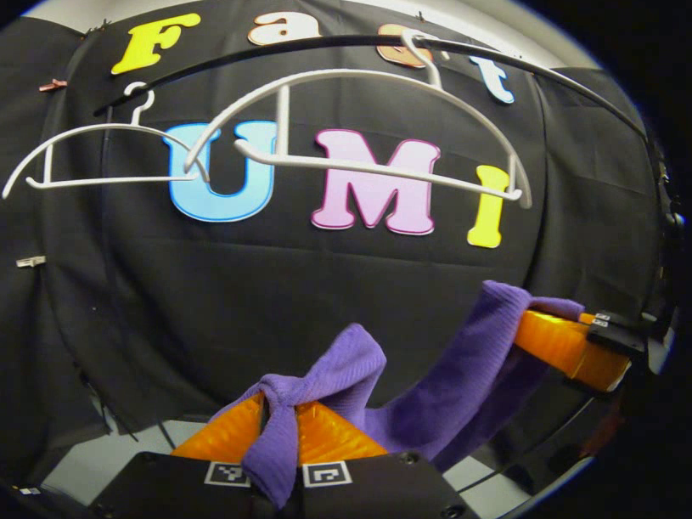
Prompt: Check which of pixel (x=364, y=280) and pixel (x=209, y=220) is farther from the camera.
Response: Pixel (x=364, y=280).

Prompt: How far does the camera sit from pixel (x=109, y=86)?
Response: 42.3 centimetres.

Prompt: Pixel (x=92, y=200) is how far from the camera?
Response: 51.8 centimetres.

Prompt: For this image, determine the depth of pixel (x=467, y=91).
Response: 59.0 centimetres.

